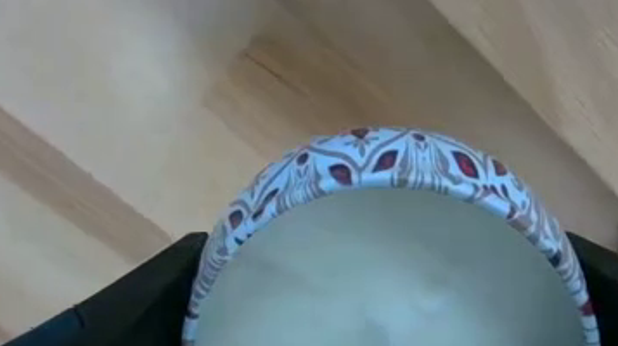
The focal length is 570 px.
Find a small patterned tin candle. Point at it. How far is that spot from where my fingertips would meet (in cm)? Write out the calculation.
Where the fingertips would meet: pixel (389, 262), depth: about 10.9 cm
Small patterned tin candle: pixel (388, 329), depth: about 9.1 cm
Ahead = object depth - fingertip depth = 9.1 - 10.9 = -1.8 cm
Right of the fingertips: about -0.2 cm
Down from the fingertips: about 0.8 cm
Distance = sqrt(ahead^2 + right^2 + down^2) = sqrt((-1.8)^2 + (-0.2)^2 + 0.8^2) = 2.0 cm
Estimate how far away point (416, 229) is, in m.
0.083
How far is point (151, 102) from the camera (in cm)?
18.7
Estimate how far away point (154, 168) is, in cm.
19.5
